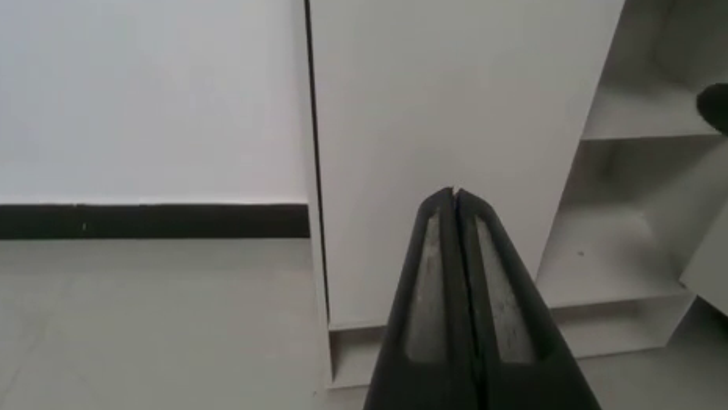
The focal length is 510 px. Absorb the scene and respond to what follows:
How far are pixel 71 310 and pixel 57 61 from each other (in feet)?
0.922

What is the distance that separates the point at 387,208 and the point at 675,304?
15.32 inches

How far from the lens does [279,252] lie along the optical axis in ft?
2.240

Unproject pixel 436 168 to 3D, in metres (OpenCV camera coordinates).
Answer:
(0.051, -0.026, 0.359)

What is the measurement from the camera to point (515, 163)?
0.370 m

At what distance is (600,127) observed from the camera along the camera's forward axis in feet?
1.479

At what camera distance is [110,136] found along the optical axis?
629 millimetres

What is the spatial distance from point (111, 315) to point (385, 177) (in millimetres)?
434

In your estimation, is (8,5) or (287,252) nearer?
(8,5)

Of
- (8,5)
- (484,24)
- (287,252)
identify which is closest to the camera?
(484,24)

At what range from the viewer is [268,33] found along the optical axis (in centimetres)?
55.3

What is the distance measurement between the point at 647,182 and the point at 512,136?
34.9 cm

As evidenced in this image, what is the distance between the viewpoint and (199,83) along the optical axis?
1.926 feet

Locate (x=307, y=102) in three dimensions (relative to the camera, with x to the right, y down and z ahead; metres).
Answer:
(-0.032, -0.061, 0.311)

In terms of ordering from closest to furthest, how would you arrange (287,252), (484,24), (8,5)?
(484,24)
(8,5)
(287,252)

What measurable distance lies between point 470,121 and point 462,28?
6.4 cm

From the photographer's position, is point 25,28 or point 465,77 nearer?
point 465,77

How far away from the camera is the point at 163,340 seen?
59.6cm

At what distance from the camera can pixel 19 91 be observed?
0.594 metres

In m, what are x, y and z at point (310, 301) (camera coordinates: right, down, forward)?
(-0.064, 0.118, 0.632)

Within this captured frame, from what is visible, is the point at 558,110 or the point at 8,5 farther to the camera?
the point at 8,5

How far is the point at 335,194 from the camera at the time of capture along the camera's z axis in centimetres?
35.7

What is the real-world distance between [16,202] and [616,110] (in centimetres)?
71.3
